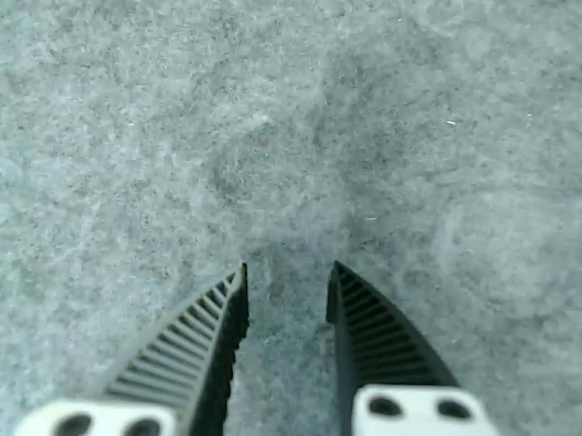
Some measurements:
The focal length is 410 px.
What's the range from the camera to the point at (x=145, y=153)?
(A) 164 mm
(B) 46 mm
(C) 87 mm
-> A
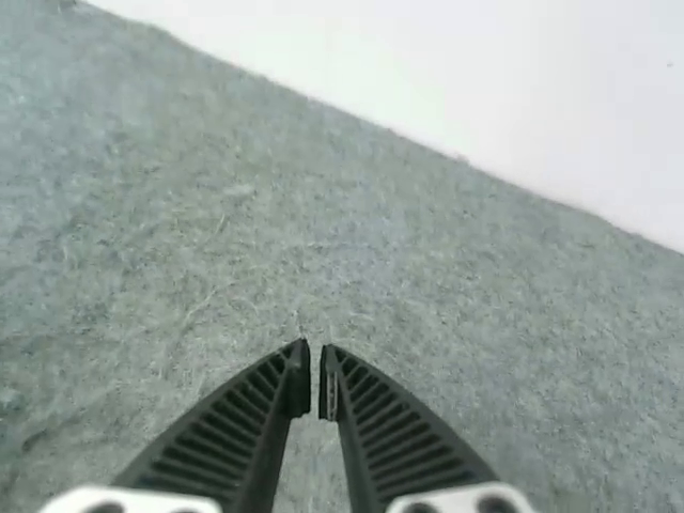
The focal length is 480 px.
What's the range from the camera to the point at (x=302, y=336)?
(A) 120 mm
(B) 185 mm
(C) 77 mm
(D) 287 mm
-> D
